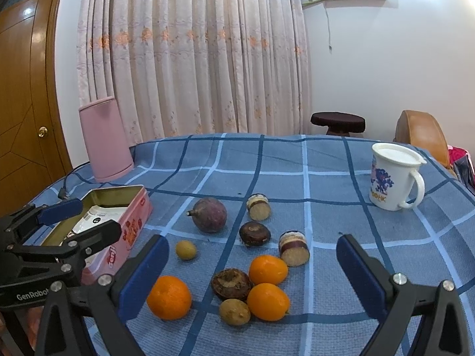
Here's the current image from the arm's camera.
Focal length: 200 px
From the image, the width of the purple fruit at (x=208, y=213) is estimated at 2.0 in.
Comparing how far the blue checked cloth at (x=315, y=180) and the purple fruit at (x=208, y=213) are from the camera, the farther is the blue checked cloth.
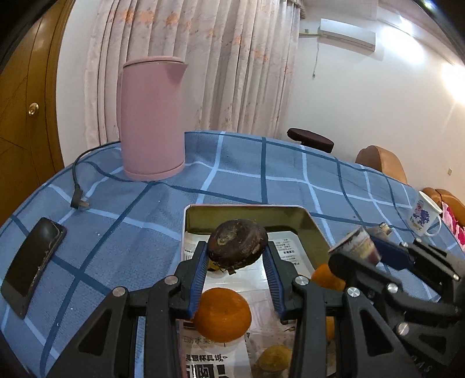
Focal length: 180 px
From the image, the width of the dark brown round tuber at (x=238, y=242) is estimated at 1.3 in.
Comparing how far the blue checked cloth at (x=126, y=240) and the dark brown round tuber at (x=238, y=242) are from the camera, the farther is the blue checked cloth.
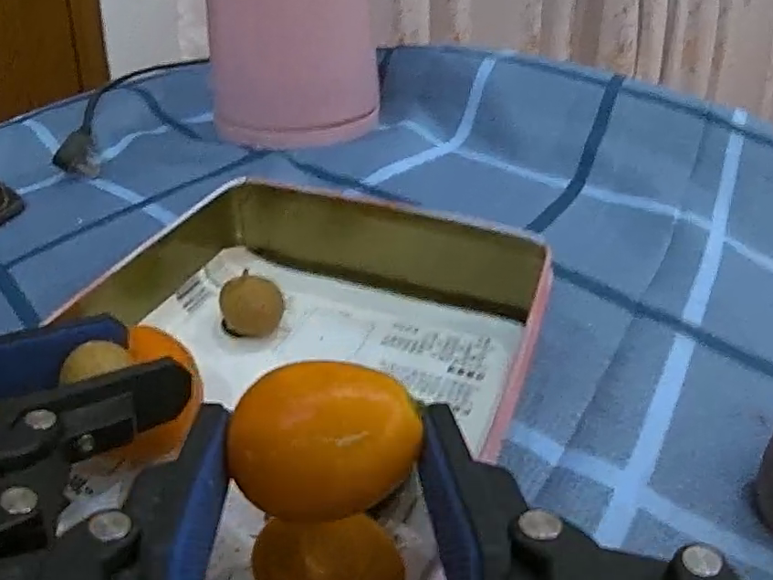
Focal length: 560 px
From the image, the width of the orange fruit at (x=323, y=438) is estimated at 1.5 in.
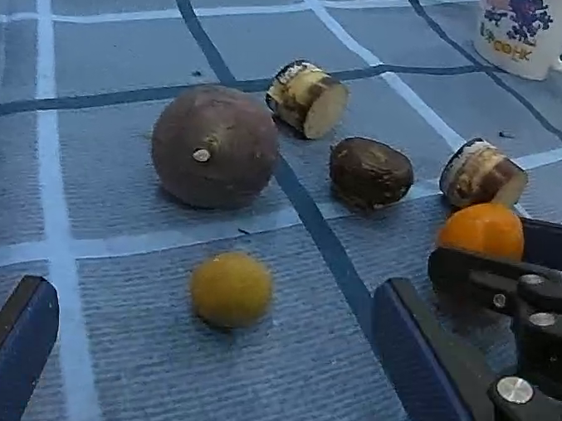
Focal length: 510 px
From the image, the width of the green-yellow fruit at (x=227, y=287) is estimated at 1.0 in.
